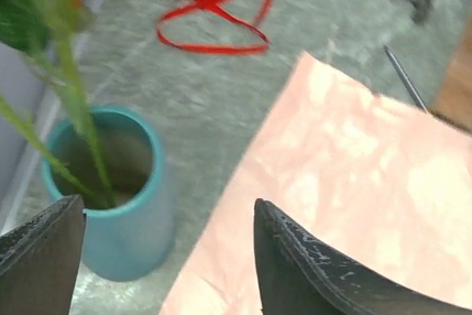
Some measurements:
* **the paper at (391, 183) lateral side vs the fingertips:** right
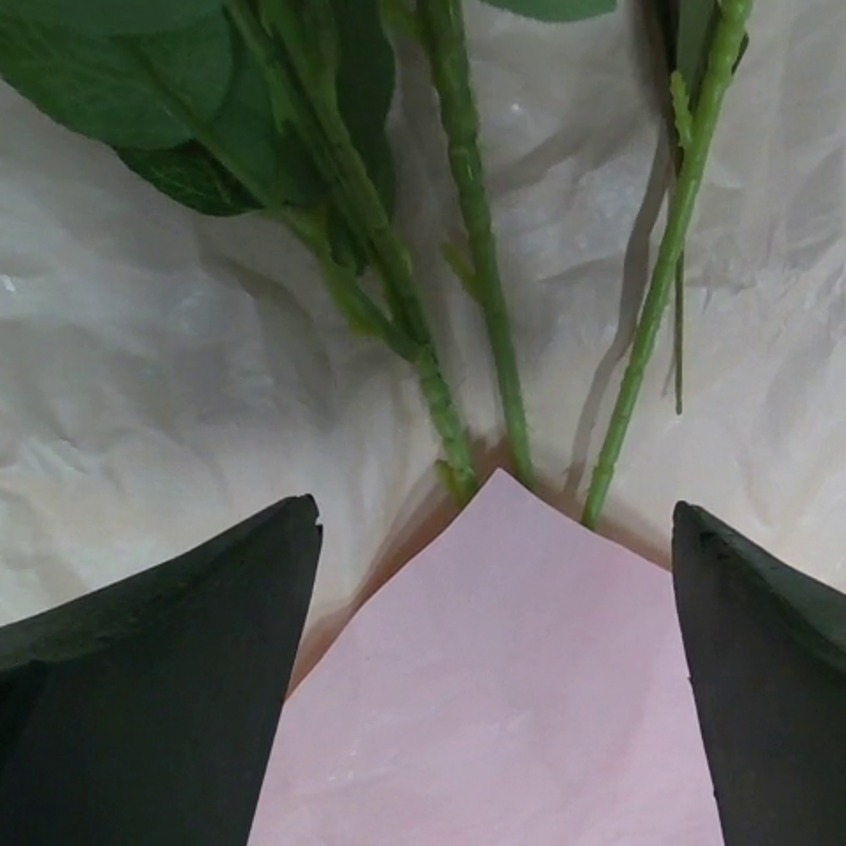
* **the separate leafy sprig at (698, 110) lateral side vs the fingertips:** right
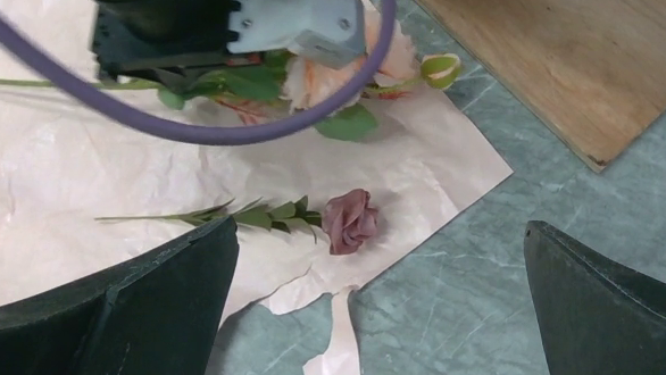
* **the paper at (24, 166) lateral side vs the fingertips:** left
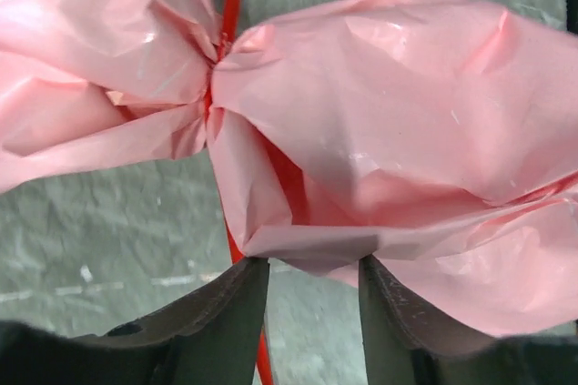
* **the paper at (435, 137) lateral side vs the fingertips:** right
